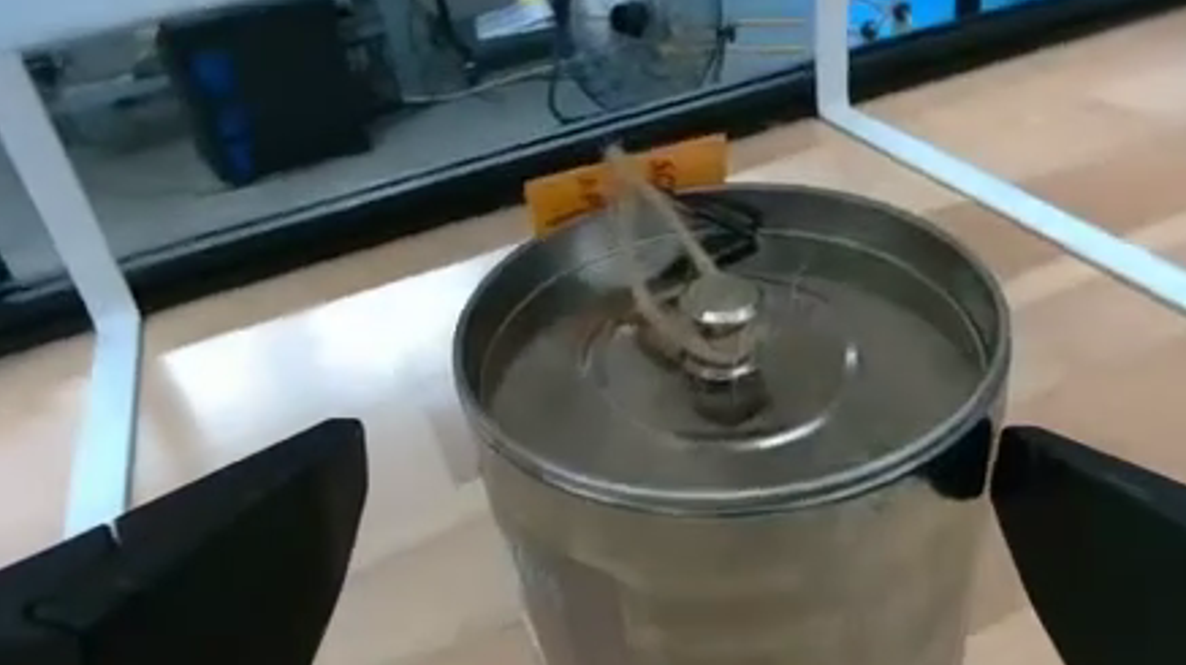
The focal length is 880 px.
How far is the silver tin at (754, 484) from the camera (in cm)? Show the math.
True size ≈ 6.3 cm
Edge pixels: (484, 484), (986, 484)
Size in pixels = 986 - 484 = 502 px
Distance = focal length * true size / size in pixels = 880 * 6.3 / 502 = 11.0 cm
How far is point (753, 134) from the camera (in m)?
0.400
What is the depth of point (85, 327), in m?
0.330
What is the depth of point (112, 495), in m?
0.250
